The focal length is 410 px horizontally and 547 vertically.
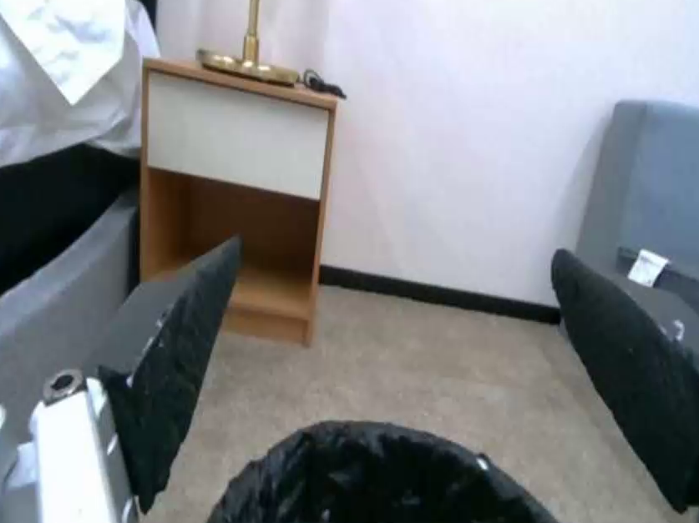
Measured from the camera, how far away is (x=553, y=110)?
1.206 m

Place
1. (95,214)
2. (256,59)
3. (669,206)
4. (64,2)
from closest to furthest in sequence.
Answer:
(64,2)
(95,214)
(256,59)
(669,206)

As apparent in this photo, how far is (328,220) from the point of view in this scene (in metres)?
1.265

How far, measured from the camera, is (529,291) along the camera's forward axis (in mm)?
1332

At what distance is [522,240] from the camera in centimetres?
129.2

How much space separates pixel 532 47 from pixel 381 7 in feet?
1.481

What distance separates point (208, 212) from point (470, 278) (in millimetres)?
826

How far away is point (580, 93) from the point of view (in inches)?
47.06

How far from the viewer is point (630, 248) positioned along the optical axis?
1045 mm

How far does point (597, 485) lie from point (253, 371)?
716 millimetres

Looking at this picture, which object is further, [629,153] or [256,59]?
[629,153]

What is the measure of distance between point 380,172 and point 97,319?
0.789 metres

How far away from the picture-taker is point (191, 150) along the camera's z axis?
868mm

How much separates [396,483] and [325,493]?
0.064m

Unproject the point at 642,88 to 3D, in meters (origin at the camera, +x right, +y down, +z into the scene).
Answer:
(0.891, -0.395, 1.191)

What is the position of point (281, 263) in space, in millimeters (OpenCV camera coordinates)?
(-193, 3, 1182)

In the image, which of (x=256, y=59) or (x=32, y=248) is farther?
(x=256, y=59)

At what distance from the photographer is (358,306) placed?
120.6 centimetres

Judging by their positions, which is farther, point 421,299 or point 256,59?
point 421,299

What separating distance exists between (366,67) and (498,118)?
41.3 centimetres

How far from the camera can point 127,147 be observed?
0.877m

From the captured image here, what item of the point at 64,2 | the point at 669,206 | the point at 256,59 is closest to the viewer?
the point at 64,2

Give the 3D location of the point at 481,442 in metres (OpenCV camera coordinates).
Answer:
(0.271, 0.278, 0.822)
